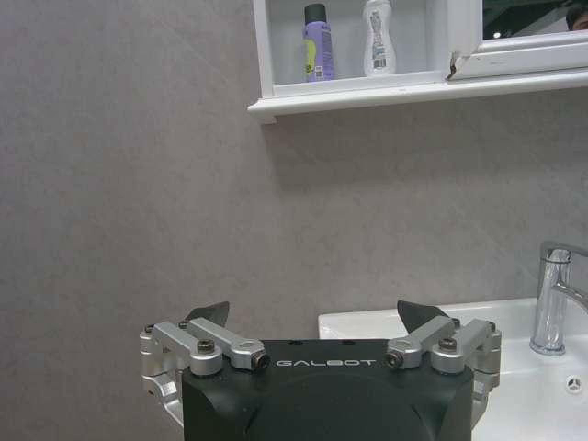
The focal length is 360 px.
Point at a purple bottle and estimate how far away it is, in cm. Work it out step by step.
Location: (319, 66)
Opposite edges: (305, 43), (331, 41)
Span in the image = √((331 - 305)² + (43 - 41)²) = 26 px
True span ≈ 4.0 cm
Distance = focal length × true span / span in the image = 360 × 4.0 / 26 = 55.4 cm
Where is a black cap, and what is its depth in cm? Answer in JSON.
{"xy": [315, 14], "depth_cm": 55.1}
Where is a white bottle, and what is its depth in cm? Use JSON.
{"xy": [378, 62], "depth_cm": 55.2}
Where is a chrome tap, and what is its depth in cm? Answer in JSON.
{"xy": [554, 293], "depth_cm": 58.9}
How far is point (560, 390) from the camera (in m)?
0.57
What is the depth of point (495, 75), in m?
0.52
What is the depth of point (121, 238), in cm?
69.3
